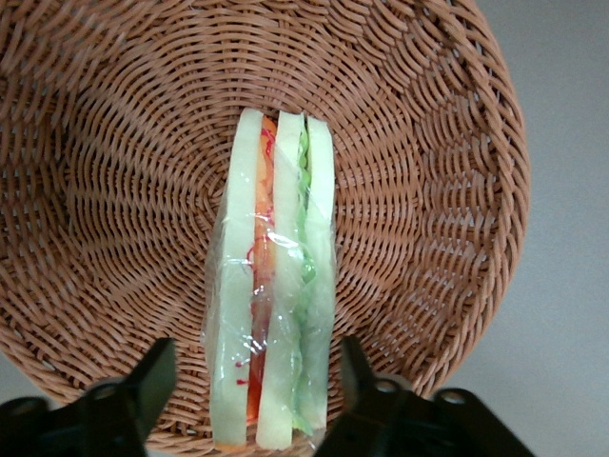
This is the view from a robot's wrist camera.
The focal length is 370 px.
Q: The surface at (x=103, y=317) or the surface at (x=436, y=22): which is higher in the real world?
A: The surface at (x=436, y=22)
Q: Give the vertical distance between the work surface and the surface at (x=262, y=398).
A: ~0.12 m
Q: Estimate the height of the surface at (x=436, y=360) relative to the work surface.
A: ~0.06 m
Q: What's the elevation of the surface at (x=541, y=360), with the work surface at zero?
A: ~0.00 m
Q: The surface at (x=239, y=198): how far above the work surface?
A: ~0.08 m
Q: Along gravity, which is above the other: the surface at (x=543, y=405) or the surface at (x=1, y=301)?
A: The surface at (x=1, y=301)
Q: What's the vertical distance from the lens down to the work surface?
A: ~0.24 m
